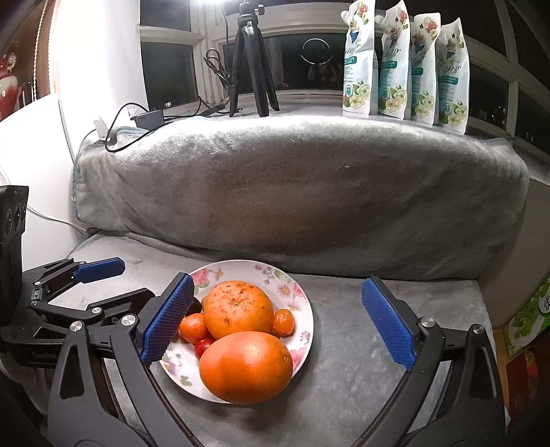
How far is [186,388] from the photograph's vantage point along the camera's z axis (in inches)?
5.28

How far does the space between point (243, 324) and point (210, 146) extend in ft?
0.594

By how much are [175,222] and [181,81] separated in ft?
2.784

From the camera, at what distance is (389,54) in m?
0.242

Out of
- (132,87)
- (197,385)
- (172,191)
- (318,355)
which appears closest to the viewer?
(197,385)

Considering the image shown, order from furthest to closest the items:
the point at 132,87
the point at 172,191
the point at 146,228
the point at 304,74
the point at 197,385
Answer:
the point at 304,74 → the point at 132,87 → the point at 146,228 → the point at 172,191 → the point at 197,385

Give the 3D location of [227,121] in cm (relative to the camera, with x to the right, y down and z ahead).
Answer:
(-5.7, -11.1, 22.3)

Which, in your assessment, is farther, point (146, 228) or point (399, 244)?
point (146, 228)

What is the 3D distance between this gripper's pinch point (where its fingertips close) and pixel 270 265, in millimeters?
161

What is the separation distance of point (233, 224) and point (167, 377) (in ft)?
0.677

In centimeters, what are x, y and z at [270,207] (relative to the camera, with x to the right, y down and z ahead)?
(-0.7, -1.0, 22.9)

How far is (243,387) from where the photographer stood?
107 mm

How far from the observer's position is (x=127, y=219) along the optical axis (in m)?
0.349

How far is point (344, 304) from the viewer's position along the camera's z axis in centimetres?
23.4

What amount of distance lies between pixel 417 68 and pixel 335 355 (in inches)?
17.47

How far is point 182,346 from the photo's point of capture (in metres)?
0.187

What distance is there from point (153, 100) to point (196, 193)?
2.338 ft

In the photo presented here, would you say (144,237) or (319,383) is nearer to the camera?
(319,383)

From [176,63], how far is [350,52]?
81.7cm

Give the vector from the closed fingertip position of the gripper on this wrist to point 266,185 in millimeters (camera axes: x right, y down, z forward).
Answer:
(-11, -69, 87)

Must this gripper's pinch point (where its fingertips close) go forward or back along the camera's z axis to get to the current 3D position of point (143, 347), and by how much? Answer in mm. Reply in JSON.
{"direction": "back", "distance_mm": 74}

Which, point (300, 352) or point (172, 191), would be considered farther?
point (172, 191)

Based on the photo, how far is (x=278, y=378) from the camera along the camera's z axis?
114mm

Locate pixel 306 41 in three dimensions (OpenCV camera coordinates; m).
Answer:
(0.133, -0.785, 0.699)

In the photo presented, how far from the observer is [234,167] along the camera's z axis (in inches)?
8.36

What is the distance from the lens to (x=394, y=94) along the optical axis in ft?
0.897

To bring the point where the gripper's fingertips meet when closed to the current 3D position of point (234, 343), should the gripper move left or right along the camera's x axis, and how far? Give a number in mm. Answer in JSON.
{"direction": "left", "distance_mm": 32}
